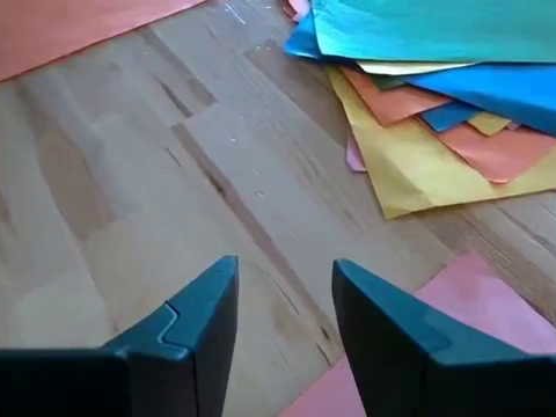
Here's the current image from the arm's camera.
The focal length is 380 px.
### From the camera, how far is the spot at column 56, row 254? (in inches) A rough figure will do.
8 in.

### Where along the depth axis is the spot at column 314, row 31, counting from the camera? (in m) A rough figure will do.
0.31 m.

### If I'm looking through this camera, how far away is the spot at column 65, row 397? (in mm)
34 mm.

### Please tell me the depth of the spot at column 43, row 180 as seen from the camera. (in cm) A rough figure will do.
24 cm.

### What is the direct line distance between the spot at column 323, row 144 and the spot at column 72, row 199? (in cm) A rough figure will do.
17 cm.

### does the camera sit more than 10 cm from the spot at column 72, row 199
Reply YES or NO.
YES.

